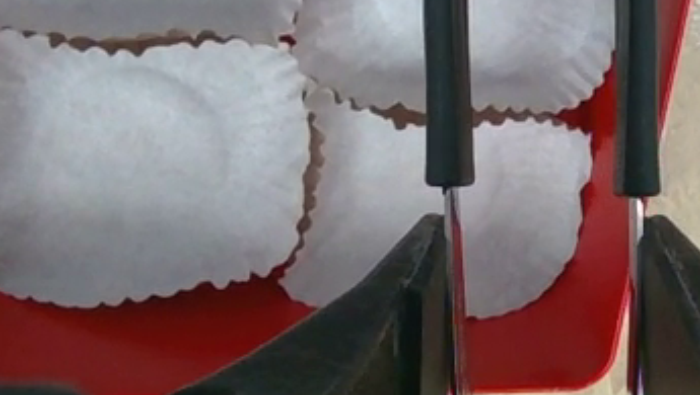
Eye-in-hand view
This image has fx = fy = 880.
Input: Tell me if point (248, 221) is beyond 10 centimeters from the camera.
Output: Yes.
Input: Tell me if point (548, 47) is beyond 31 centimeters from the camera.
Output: No.
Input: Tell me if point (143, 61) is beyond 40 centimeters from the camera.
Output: No.
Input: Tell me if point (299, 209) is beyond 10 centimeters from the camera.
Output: Yes.
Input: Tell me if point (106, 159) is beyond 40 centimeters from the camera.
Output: No.
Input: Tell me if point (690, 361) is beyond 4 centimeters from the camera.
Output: Yes.
